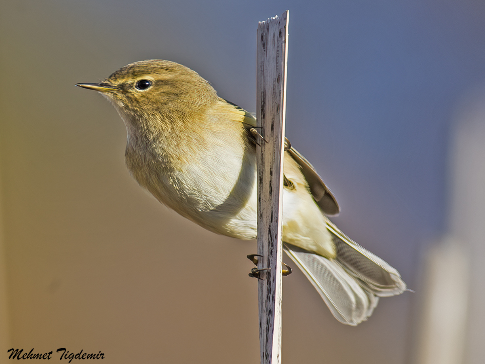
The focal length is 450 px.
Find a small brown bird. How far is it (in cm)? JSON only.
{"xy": [224, 181], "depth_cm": 12.1}
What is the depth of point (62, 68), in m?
0.157
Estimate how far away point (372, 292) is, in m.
0.143
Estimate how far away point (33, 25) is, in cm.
16.0
